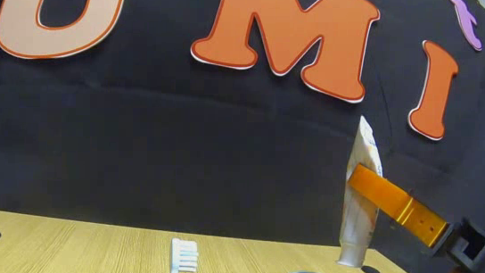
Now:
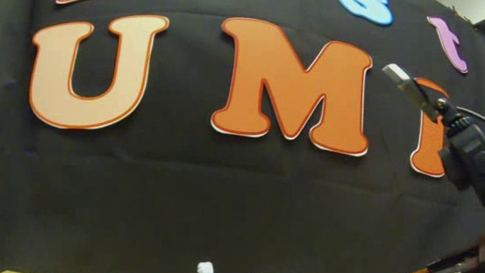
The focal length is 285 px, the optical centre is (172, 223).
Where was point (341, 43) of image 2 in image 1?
out of view
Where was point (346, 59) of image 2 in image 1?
[351, 7]
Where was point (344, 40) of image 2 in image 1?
out of view
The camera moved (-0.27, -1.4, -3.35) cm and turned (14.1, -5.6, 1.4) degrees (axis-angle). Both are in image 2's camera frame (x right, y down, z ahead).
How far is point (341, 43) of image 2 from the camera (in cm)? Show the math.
In image 1: out of view, so can't triangulate
Depth ≈ 47.7 cm
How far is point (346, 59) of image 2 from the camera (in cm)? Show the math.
In image 1: (351, 7)
Lens distortion: too large to triangulate
Depth ≈ 48.4 cm
